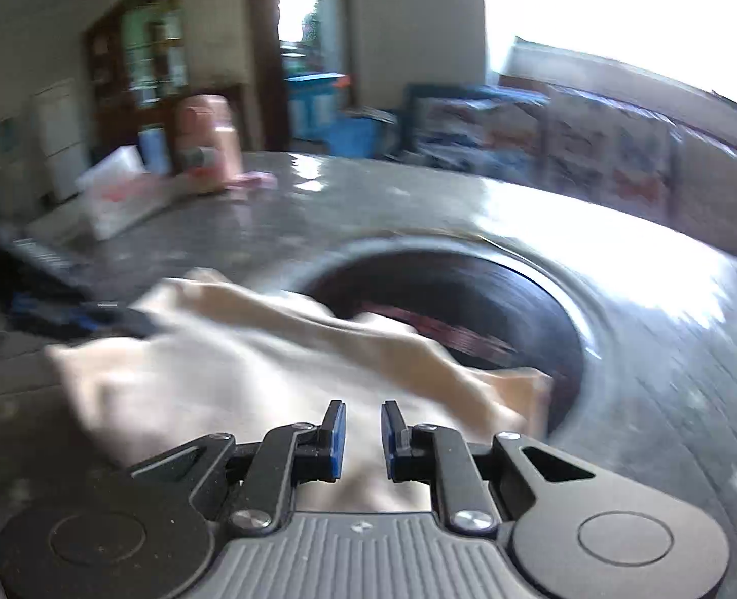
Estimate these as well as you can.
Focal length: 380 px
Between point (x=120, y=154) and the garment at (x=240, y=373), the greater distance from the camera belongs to point (x=120, y=154).
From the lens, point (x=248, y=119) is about 2.29 metres away.
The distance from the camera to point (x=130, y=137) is 2.88 metres.
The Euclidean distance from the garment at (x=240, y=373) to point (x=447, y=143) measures 1.56 metres.
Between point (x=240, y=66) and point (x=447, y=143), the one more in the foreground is point (x=447, y=143).
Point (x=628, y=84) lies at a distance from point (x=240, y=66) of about 2.34 metres.
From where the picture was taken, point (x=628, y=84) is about 1.27 metres away.
